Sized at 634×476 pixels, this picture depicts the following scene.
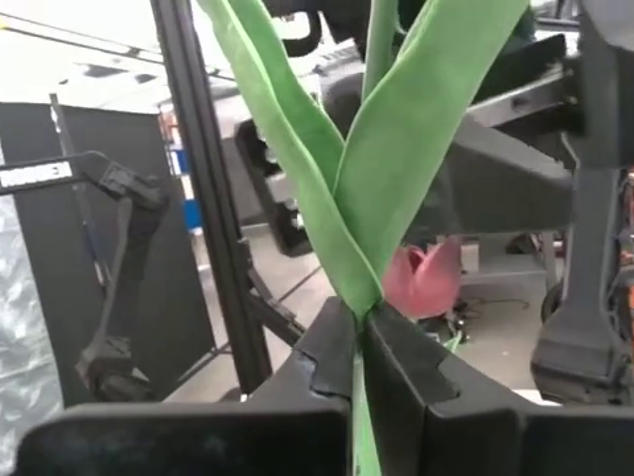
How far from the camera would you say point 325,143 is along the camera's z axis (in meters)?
0.107

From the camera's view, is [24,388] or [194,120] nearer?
[194,120]

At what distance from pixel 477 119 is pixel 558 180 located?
65 mm

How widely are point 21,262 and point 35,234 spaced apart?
0.143 m

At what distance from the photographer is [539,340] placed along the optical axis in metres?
0.412

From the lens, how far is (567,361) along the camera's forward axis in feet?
1.288

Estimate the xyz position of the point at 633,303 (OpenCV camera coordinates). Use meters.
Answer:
(1.235, 0.254, 1.636)

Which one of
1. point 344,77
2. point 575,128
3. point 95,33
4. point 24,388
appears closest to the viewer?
point 344,77

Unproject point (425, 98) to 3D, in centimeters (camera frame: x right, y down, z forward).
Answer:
(2.4, -3.1, 9.3)

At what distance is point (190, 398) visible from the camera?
254.1 cm

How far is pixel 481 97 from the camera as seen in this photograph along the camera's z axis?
151 mm

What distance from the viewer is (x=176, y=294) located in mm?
2808

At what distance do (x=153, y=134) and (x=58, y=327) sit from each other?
131.1 cm

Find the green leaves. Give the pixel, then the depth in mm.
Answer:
(350, 172), 100 mm

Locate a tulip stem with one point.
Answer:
[357,396]

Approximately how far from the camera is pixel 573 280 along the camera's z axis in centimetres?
40.4

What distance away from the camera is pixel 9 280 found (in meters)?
1.822

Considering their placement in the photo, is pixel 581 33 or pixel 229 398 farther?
pixel 229 398

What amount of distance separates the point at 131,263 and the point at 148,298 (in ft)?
6.770
